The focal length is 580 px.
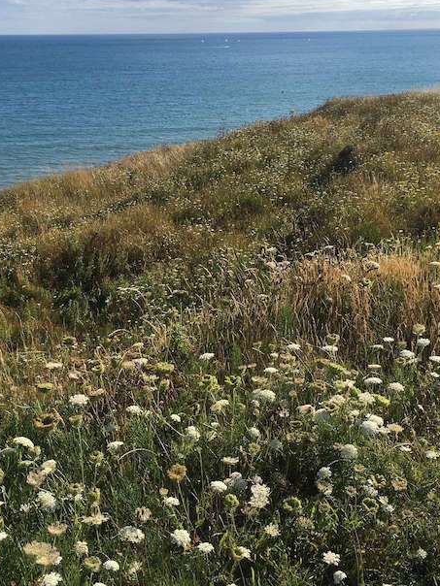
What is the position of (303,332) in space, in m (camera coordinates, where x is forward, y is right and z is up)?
(5.63, 0.80, -0.39)

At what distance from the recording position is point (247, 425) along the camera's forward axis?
12.2ft

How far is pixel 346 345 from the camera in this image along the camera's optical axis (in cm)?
532

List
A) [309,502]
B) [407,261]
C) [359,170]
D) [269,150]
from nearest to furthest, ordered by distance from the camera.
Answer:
1. [309,502]
2. [407,261]
3. [359,170]
4. [269,150]

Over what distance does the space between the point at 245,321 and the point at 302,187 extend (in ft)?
28.8

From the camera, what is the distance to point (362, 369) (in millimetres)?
4896

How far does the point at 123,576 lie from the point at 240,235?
900 centimetres

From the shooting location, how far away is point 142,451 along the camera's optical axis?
362 centimetres

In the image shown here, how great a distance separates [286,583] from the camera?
2651 millimetres

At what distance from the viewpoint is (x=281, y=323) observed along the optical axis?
567 cm

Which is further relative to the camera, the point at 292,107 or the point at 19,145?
the point at 292,107

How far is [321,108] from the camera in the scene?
27339 mm

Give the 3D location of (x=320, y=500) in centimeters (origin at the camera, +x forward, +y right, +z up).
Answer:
(317, 55, -115)

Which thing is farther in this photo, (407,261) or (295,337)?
(407,261)

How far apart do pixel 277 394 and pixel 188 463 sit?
88 centimetres

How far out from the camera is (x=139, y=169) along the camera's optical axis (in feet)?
70.0

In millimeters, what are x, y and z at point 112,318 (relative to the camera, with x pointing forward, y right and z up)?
(8718, -1643, -394)

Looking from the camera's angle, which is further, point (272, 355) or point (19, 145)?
point (19, 145)

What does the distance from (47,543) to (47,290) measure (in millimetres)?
8258

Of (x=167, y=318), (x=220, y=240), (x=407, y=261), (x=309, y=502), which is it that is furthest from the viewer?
(x=220, y=240)

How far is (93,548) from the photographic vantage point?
112 inches

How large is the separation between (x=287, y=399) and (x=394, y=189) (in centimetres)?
854

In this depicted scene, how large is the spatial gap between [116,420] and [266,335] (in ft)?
6.59
